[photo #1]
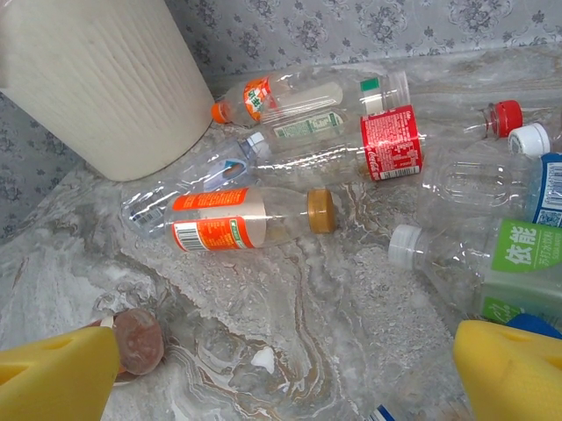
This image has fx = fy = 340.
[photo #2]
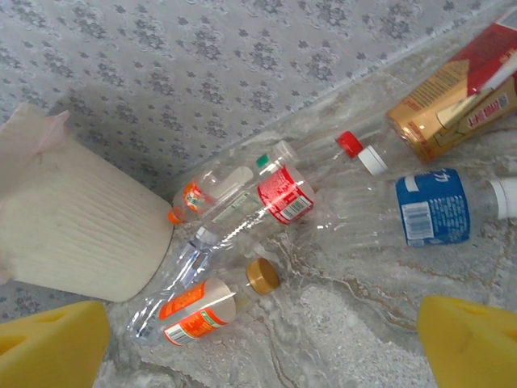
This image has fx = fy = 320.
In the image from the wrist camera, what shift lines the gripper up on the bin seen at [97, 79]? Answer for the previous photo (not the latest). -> Approximately 20.7 cm left and 4.3 cm up.
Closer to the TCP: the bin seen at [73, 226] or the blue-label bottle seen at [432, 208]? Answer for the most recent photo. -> The blue-label bottle sits closer.
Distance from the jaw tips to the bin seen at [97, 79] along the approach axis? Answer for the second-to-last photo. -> Something like 33.8 cm.
